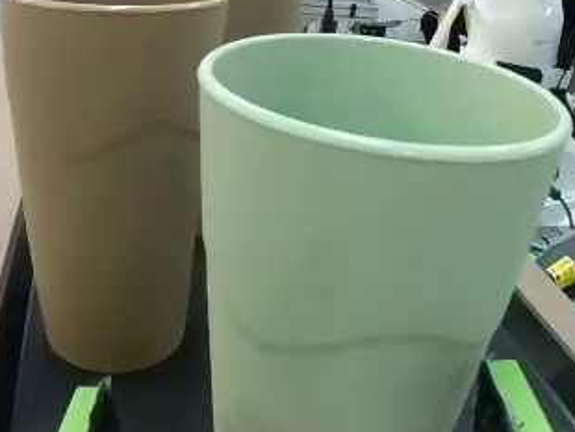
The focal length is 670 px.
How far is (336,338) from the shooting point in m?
0.14

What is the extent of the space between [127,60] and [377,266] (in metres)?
0.12

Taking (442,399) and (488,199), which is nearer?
(488,199)

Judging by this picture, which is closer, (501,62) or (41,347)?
(41,347)

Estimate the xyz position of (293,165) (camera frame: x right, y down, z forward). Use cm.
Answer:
(0.1, -0.9, 12.5)

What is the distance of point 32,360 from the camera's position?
281mm

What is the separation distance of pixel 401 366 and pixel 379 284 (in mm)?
23

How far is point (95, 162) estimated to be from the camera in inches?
8.88

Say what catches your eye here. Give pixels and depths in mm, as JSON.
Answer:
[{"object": "tan cup", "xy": [114, 182], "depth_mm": 232}, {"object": "mint cup", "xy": [368, 319], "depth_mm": 136}]

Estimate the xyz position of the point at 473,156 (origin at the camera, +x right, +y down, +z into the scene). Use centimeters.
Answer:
(3.4, -1.1, 11.9)

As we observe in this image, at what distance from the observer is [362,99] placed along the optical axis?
18.9 centimetres

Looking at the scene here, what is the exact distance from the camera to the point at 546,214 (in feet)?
2.42

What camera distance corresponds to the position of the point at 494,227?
5.13 inches

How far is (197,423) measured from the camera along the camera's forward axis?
264mm

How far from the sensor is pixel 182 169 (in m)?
0.24

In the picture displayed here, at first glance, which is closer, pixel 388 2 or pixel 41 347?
pixel 41 347

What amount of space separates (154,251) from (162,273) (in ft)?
0.04
